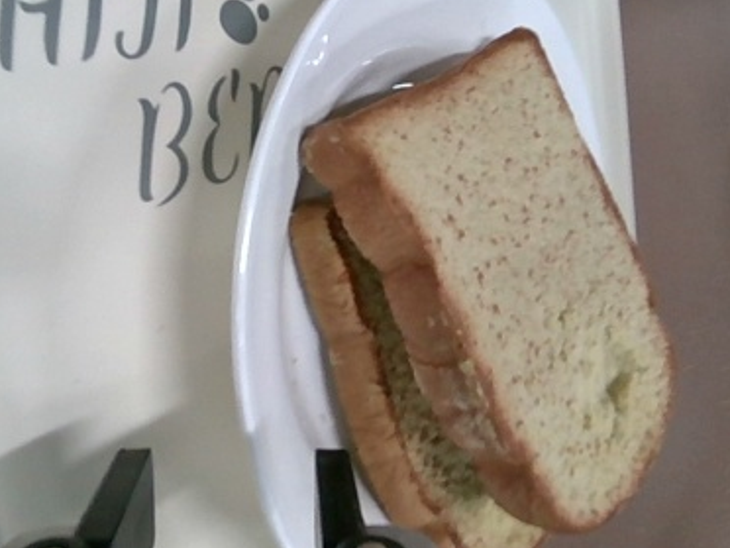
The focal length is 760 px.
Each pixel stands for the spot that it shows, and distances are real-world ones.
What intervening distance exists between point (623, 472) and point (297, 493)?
107 mm

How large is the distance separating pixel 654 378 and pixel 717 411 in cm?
44.5

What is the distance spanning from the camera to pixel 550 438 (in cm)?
22.0

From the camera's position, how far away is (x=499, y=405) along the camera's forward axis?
0.682ft

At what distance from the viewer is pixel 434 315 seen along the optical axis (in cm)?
20.2

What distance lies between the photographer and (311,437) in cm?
22.5

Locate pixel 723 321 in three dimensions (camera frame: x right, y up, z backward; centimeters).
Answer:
(29.4, -3.7, -66.8)

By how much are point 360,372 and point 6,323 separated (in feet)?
0.332

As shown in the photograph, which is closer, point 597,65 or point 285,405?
point 285,405

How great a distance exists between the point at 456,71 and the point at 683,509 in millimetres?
480

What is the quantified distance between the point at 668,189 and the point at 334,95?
1.271 feet

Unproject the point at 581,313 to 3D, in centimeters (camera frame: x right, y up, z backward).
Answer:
(6.5, -1.1, -24.1)

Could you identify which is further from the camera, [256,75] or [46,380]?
[256,75]

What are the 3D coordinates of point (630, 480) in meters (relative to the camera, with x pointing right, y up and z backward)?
(0.079, -0.061, -0.245)

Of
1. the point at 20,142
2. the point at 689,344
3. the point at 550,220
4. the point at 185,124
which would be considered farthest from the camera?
the point at 689,344

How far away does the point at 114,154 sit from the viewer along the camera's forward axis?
0.180m

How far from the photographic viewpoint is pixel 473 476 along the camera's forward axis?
24.7 centimetres

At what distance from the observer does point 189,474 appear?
0.680 ft

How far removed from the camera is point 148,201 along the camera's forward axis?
0.189 m

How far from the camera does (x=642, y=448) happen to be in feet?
0.827

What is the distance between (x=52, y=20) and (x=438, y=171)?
0.106m

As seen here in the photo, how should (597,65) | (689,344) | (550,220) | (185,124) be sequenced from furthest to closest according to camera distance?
(689,344)
(597,65)
(550,220)
(185,124)

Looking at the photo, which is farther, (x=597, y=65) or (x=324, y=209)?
(x=597, y=65)
